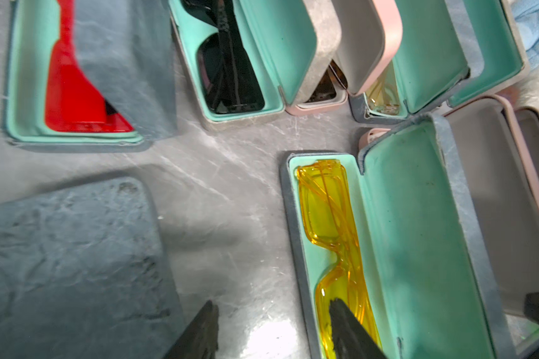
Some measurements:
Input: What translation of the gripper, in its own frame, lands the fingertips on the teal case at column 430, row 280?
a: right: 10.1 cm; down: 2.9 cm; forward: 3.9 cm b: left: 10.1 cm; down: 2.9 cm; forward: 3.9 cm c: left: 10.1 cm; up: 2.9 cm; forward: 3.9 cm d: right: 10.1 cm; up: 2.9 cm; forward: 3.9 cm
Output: a
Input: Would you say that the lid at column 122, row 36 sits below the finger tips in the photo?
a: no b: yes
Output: a
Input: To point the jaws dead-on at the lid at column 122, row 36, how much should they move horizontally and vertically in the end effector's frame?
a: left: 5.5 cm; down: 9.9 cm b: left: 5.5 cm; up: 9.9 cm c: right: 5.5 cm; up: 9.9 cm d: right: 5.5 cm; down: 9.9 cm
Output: b
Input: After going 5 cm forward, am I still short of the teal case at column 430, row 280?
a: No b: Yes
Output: a
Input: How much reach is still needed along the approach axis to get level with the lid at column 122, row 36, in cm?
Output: 2.5 cm
